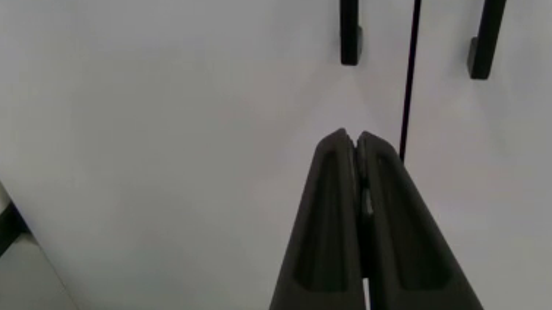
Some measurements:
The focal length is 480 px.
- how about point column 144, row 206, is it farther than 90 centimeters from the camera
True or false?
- False
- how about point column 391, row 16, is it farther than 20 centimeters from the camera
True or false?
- True
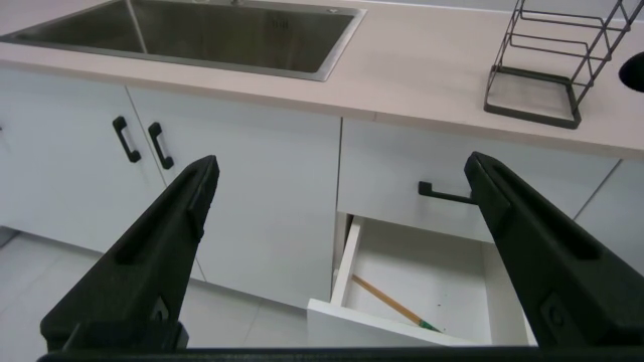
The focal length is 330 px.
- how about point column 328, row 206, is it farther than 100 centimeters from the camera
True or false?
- False
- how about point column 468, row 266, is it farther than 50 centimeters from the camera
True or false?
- True
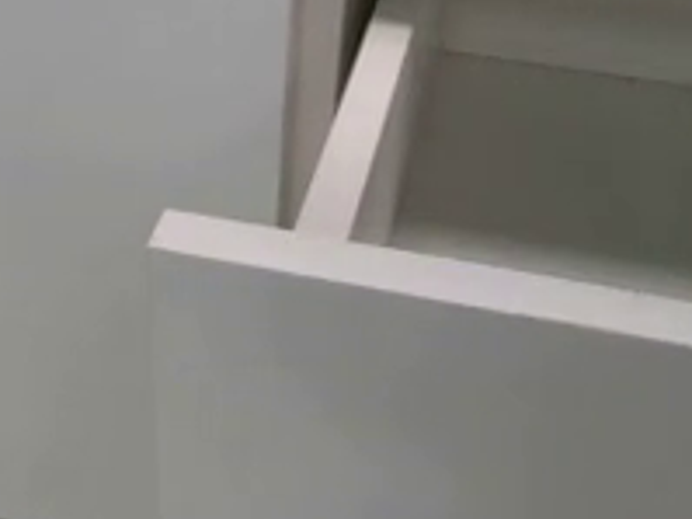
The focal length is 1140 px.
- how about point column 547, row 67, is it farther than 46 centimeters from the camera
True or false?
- True
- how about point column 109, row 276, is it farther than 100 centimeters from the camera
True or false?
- False
